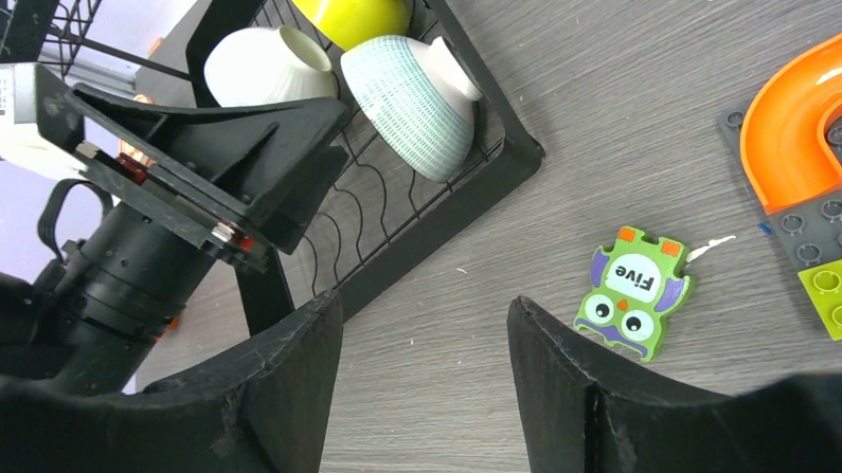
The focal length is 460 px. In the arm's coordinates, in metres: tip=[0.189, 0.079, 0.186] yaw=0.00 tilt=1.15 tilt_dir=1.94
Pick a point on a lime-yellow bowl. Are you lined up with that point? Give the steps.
Lime-yellow bowl: pixel (355, 16)
Where the gripper would land if lowered straight down: (596, 309)
Offset right in the picture ≈ -0.140 m
Offset up in the picture ≈ 0.215 m
Picture right, in the arm's axes = (cos(yaw), sin(yaw)) = (cos(0.00), sin(0.00)) = (1.000, 0.000)
Picture up, in the arm's axes = (-sin(yaw), cos(yaw)) = (0.000, 1.000)
Move = offset right × picture right + offset up × picture up = -0.140 × (1.000, 0.000) + 0.215 × (0.000, 1.000) = (-0.140, 0.215) m
Goal = tip + move = (0.189, 0.079) + (-0.140, 0.215) = (0.049, 0.294) m
Distance to move = √((-0.140)² + 0.215²) = 0.257 m
Lined up (within 0.02 m)? 0.257 ≥ 0.02, so no
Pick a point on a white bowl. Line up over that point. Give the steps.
White bowl: pixel (268, 65)
Where the gripper would land if lowered straight down: (596, 309)
Offset right in the picture ≈ -0.221 m
Offset up in the picture ≈ 0.198 m
Picture right, in the arm's axes = (cos(yaw), sin(yaw)) = (cos(0.00), sin(0.00)) = (1.000, 0.000)
Picture up, in the arm's axes = (-sin(yaw), cos(yaw)) = (0.000, 1.000)
Move = offset right × picture right + offset up × picture up = -0.221 × (1.000, 0.000) + 0.198 × (0.000, 1.000) = (-0.221, 0.198) m
Goal = tip + move = (0.189, 0.079) + (-0.221, 0.198) = (-0.032, 0.277) m
Distance to move = √((-0.221)² + 0.198²) = 0.297 m
Lined up already (within 0.02 m)? 0.297 ≥ 0.02, so no
